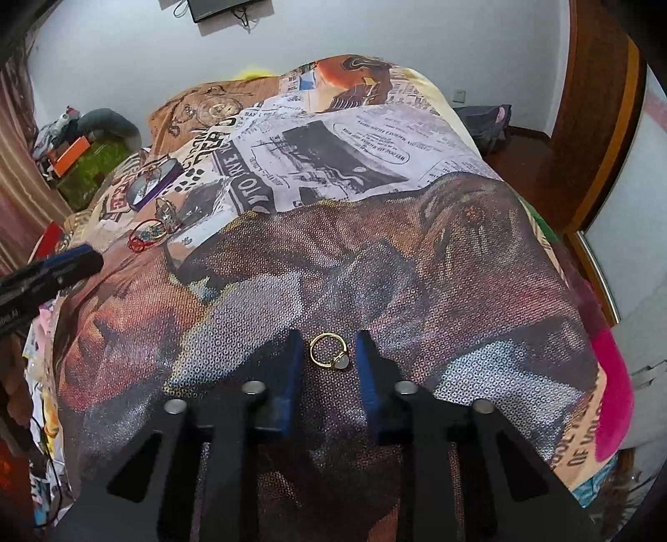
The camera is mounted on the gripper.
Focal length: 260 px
Operator: If you stretched a string from pixel (207, 212) straight to the printed bedspread seen at (375, 250), how long would it be (centimeters)? A rough figure will do. Reply in plain English.
Robot: A straight line from pixel (207, 212) to the printed bedspread seen at (375, 250) would be 12cm long.
Operator: Where along the depth axis is the printed bedspread seen at (375, 250), counting from the camera (centimeters)? A rough figure will do. Reply in plain English.
Robot: Measured from the camera, the printed bedspread seen at (375, 250) is 15cm away.
Operator: Less than 20cm between the lens and pixel (506, 287)? Answer yes or no.
Robot: Yes.
Operator: What's the camera's distance to the pale stone seen at (341, 361) (centimeters)? A rough figure will do. Reply in plain English.
Robot: The pale stone seen at (341, 361) lies at roughly 11cm from the camera.
Operator: how much behind pixel (417, 345) is pixel (440, 181)
Measure in centimeters. A rough figure will do. Reply in plain English.
Robot: The camera's distance to pixel (440, 181) is greater than its distance to pixel (417, 345) by 6cm.
Operator: please estimate depth for pixel (262, 65)
Measure in centimeters. A rough figure will do. Reply in plain English.
Robot: Pixel (262, 65) is at a depth of 102cm.
